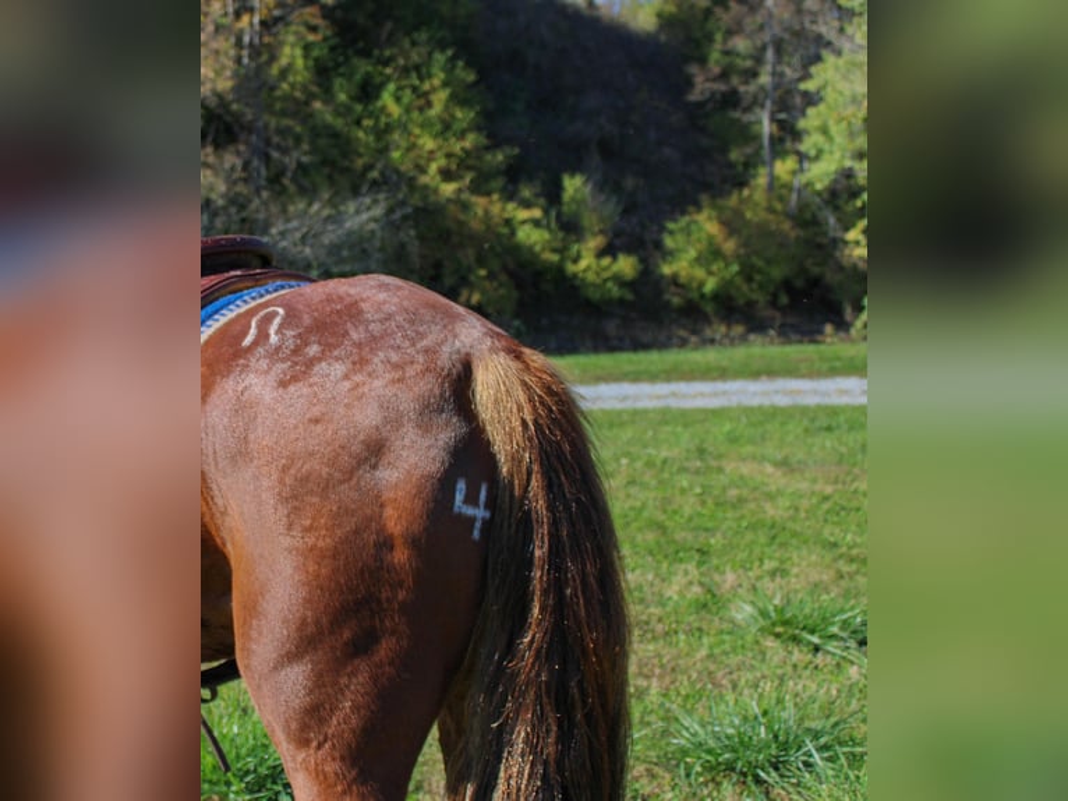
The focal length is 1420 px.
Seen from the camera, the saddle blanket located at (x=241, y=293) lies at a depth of 236 cm.
